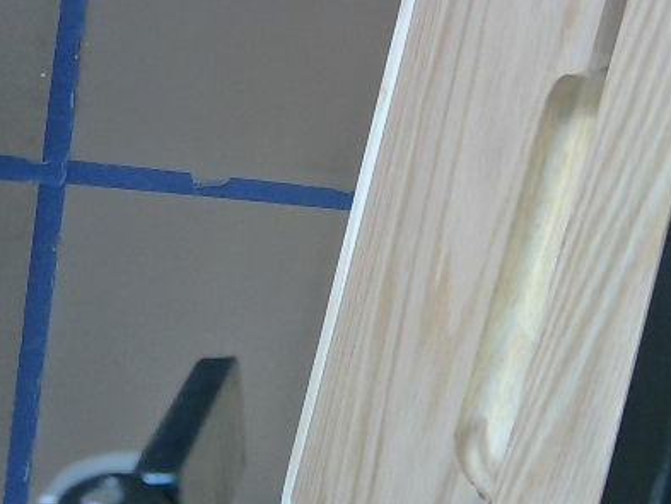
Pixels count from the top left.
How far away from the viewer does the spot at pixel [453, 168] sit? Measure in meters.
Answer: 0.279 meters
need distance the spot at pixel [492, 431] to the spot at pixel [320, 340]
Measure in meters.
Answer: 0.158 meters
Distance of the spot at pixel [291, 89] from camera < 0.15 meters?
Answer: No
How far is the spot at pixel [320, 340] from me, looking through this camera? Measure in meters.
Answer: 0.388 meters
